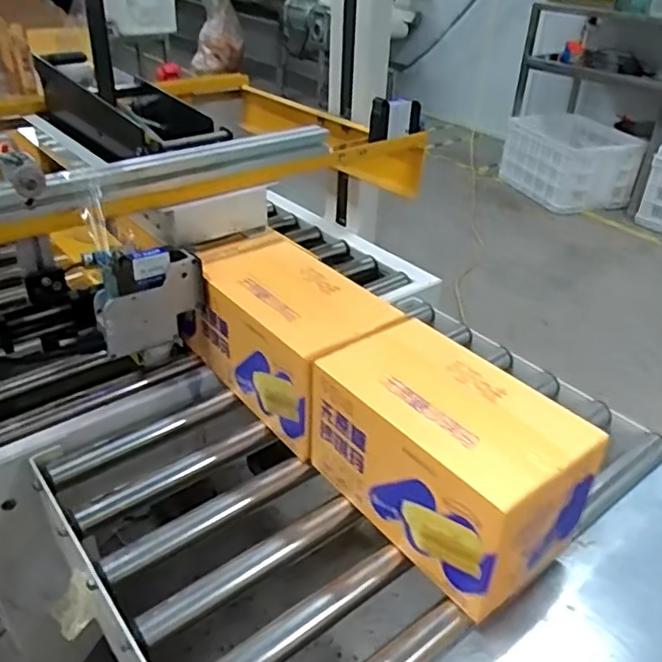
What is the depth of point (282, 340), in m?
0.646
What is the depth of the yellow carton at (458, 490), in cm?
57.0
